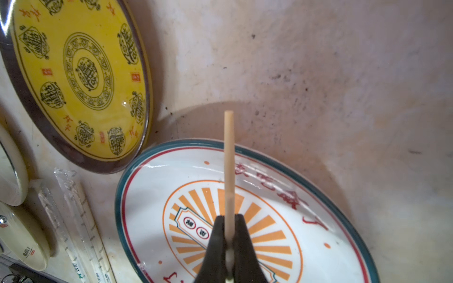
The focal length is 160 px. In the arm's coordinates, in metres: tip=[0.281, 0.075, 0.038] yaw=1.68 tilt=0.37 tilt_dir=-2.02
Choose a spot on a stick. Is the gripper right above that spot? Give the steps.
Stick: pixel (228, 209)
Spot straight below the gripper: (240, 200)
Offset right in the image ~ 0.002 m
Offset up in the image ~ 0.020 m (measured in the arm's xy plane; from this camera angle, the point appears below the landing spot)
Image right, in the arm's axes = (cos(yaw), sin(yaw)) = (cos(1.68), sin(1.68)) = (-0.109, 0.994)
Image up, in the arm's axes = (-sin(yaw), cos(yaw)) = (-0.994, -0.109)
Move = offset right * image right + offset up * image up = 0.002 * (-0.109, 0.994) + 0.020 * (-0.994, -0.109) = (-0.020, 0.000) m
Target = tip + move = (0.281, 0.075) + (-0.020, 0.000) = (0.261, 0.075) m
Length of the move = sqrt((-0.020)**2 + 0.000**2) = 0.02000 m
Lined up (within 0.02 m)? 0.02000 >= 0.02, so no
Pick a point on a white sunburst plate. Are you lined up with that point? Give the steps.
White sunburst plate: pixel (309, 246)
Spot straight below the gripper: (240, 200)
Offset right in the image ~ 0.050 m
Offset up in the image ~ -0.022 m
Image right, in the arm's axes = (cos(yaw), sin(yaw)) = (cos(1.68), sin(1.68)) = (-0.109, 0.994)
Image up, in the arm's axes = (-sin(yaw), cos(yaw)) = (-0.994, -0.109)
Move = offset right * image right + offset up * image up = 0.050 * (-0.109, 0.994) + (-0.022) * (-0.994, -0.109) = (0.016, 0.052) m
Target = tip + move = (0.281, 0.075) + (0.016, 0.052) = (0.297, 0.127) m
Length of the move = sqrt(0.016**2 + 0.052**2) = 0.054 m
Lined up (within 0.02 m)? 0.054 >= 0.02, so no
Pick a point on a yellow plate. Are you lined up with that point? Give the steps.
Yellow plate: pixel (79, 57)
Spot straight below the gripper: (240, 200)
Offset right in the image ~ -0.138 m
Offset up in the image ~ 0.100 m
Image right, in the arm's axes = (cos(yaw), sin(yaw)) = (cos(1.68), sin(1.68)) = (-0.109, 0.994)
Image up, in the arm's axes = (-sin(yaw), cos(yaw)) = (-0.994, -0.109)
Move = offset right * image right + offset up * image up = -0.138 * (-0.109, 0.994) + 0.100 * (-0.994, -0.109) = (-0.084, -0.148) m
Target = tip + move = (0.281, 0.075) + (-0.084, -0.148) = (0.197, -0.073) m
Length of the move = sqrt((-0.084)**2 + (-0.148)**2) = 0.170 m
Lined up (within 0.02 m)? 0.170 >= 0.02, so no
